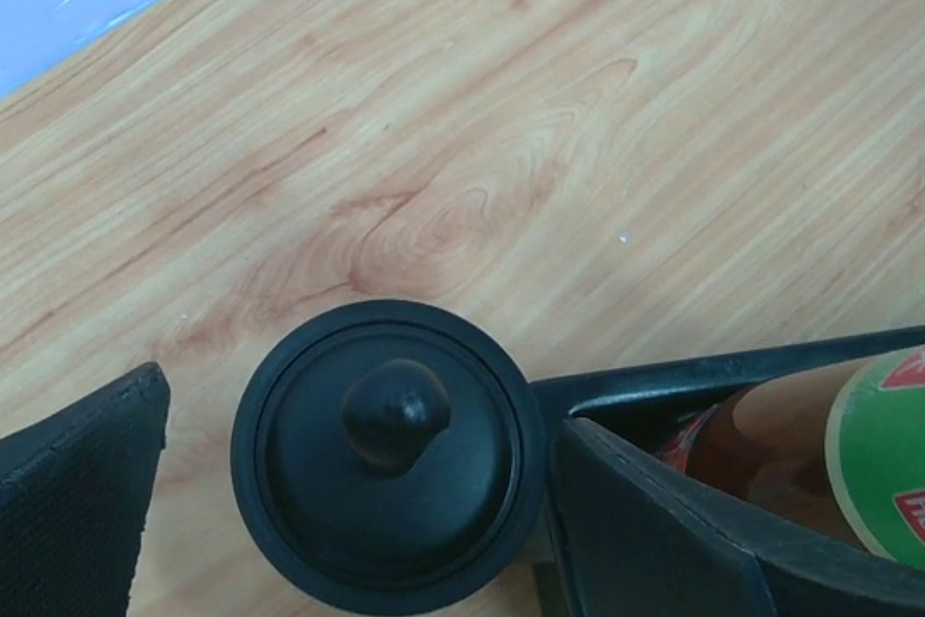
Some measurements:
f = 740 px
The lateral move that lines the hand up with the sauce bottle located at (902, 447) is 8.0 cm right.
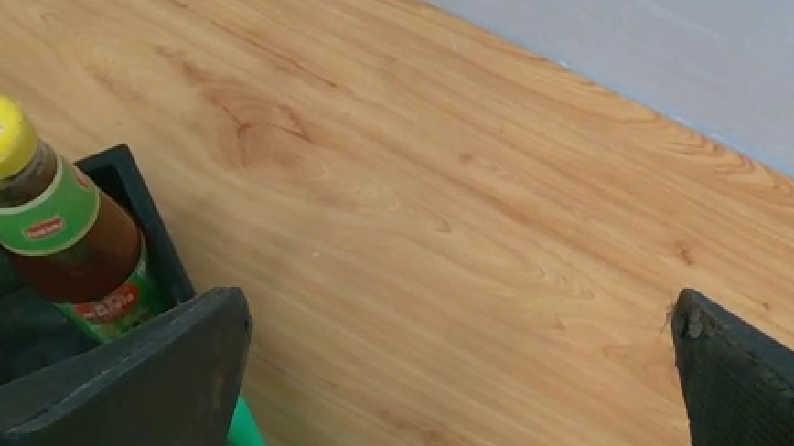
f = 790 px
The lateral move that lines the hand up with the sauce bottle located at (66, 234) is 16.3 cm left.
